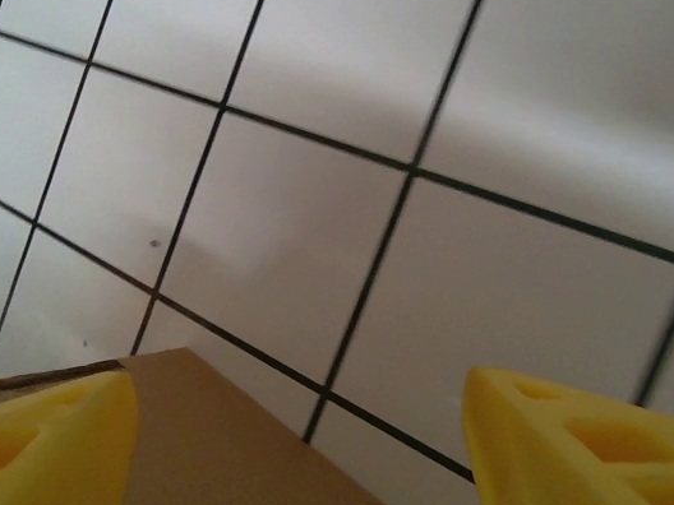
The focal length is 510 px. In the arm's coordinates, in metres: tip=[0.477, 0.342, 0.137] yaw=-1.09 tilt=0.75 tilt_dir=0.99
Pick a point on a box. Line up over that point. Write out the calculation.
Box: pixel (211, 435)
Where the gripper would land: (419, 343)
Error right in the image ~ -0.071 m
Error up in the image ~ -0.032 m
Image right, in the arm's axes = (cos(yaw), sin(yaw)) = (cos(-1.09), sin(-1.09)) = (0.462, -0.887)
Image up, in the arm's axes = (-sin(yaw), cos(yaw)) = (0.887, 0.462)
Move = error right * image right + error up * image up = -0.071 * (0.462, -0.887) + (-0.032) * (0.887, 0.462) = (-0.061, 0.048) m
New position = tip + move = (0.477, 0.342) + (-0.061, 0.048) = (0.416, 0.390) m
Distance to move = sqrt((-0.061)**2 + 0.048**2) = 0.078 m
Lined up before moving (within 0.02 m)? 0.078 >= 0.02, so no
